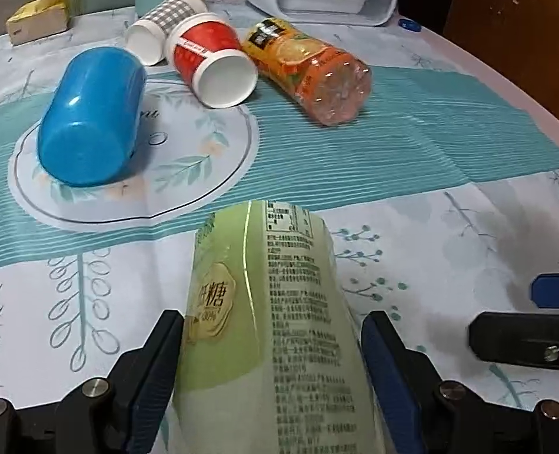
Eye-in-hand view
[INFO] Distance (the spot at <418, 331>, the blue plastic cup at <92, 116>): 22.0 centimeters.
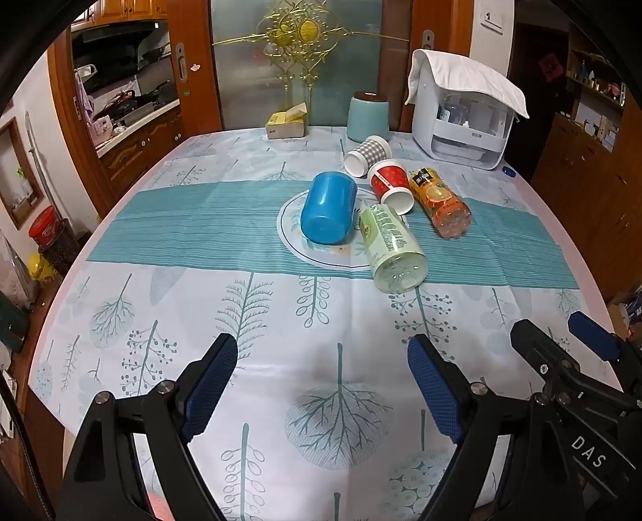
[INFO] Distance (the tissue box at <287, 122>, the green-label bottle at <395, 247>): 52.0 centimeters.
